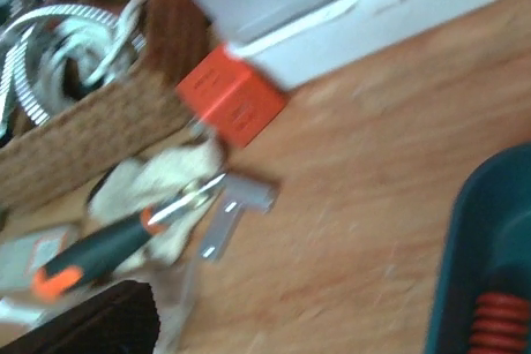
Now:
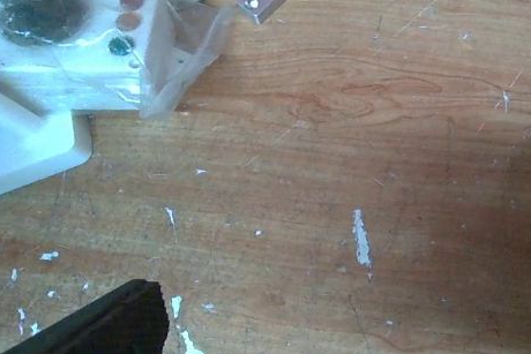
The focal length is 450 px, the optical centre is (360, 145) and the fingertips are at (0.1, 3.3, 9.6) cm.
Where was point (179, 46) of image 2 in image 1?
[166, 306]
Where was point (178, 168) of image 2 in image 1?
out of view
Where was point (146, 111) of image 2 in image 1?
out of view
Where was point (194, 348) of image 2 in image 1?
out of view
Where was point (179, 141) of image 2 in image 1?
out of view
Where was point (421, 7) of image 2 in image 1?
[319, 212]
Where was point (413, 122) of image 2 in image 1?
[331, 310]
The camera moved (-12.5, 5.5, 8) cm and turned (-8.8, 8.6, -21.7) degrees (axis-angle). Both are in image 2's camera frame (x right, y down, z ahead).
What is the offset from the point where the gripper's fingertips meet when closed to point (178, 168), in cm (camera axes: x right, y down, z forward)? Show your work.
Same point in image 1: out of view, so can't triangulate
Estimated depth ≈ 23.3 cm
Right of the camera = (x − centre x) × depth / focal length = (178 − 360) × 23.3 / 450 = -9.4 cm
Down from the camera = (y − centre y) × depth / focal length = (168 − 145) × 23.3 / 450 = 1.2 cm
From the fingertips = (right, down, depth) − fingertips = (-9.4, 1.2, 23.3) − (0.1, 3.3, 9.6) = (-9.5, -2.1, 13.7) cm
Would the fingertips close on that exact spot? no
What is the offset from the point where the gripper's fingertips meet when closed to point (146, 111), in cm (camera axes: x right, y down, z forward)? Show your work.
Same point in image 1: out of view, so can't triangulate
Estimated depth ≈ 22.0 cm
Right of the camera = (x − centre x) × depth / focal length = (146 − 360) × 22.0 / 450 = -10.5 cm
Down from the camera = (y − centre y) × depth / focal length = (111 − 145) × 22.0 / 450 = -1.7 cm
From the fingertips = (right, down, depth) − fingertips = (-10.5, -1.7, 22.0) − (0.1, 3.3, 9.6) = (-10.6, -5.0, 12.4) cm
Would the fingertips close on that exact spot? no
